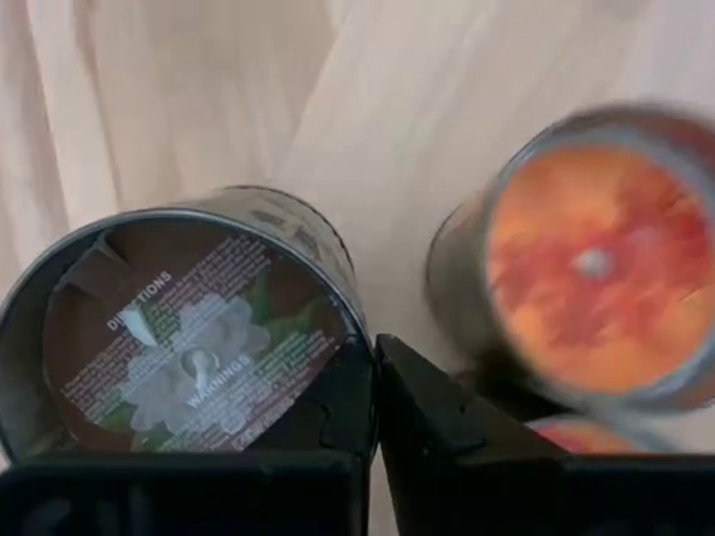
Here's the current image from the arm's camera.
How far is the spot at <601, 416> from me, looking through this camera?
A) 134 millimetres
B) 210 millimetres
A)
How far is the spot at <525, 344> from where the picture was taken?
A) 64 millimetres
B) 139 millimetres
B)
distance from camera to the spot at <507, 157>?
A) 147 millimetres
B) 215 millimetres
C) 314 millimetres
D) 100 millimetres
B)
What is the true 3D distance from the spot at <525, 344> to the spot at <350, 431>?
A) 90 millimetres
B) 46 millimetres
A)
